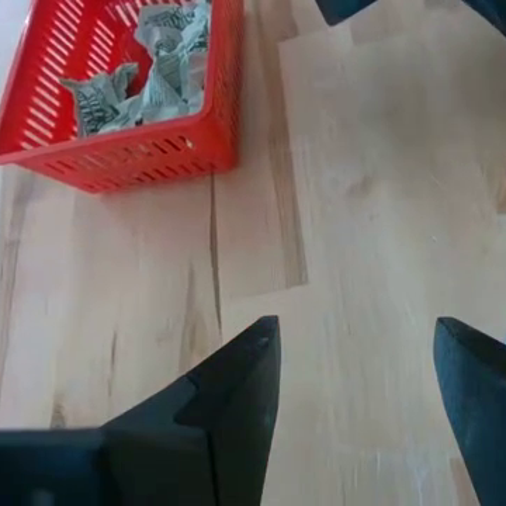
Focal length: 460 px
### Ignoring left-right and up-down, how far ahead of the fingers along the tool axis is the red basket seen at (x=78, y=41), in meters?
0.197 meters.

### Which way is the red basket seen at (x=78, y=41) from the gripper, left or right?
Left.

